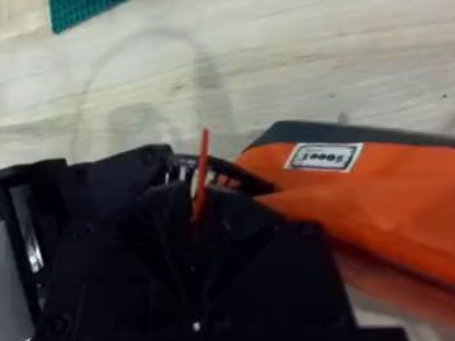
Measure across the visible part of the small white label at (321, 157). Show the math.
True size ≈ 3.5 cm
Opposite edges: (288, 157), (356, 157)
Size in pixels = 356 − 288 = 68 px
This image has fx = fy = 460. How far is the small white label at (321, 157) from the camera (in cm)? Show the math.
Depth = focal length × true size / size in pixels = 460 × 3.5 / 68 = 23.7 cm
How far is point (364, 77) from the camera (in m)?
0.269
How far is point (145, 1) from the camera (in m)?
0.372
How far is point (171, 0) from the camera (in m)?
0.356
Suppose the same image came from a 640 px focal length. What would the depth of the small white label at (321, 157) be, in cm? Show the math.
Depth = focal length × true size / size in pixels = 640 × 3.5 / 68 = 32.9 cm
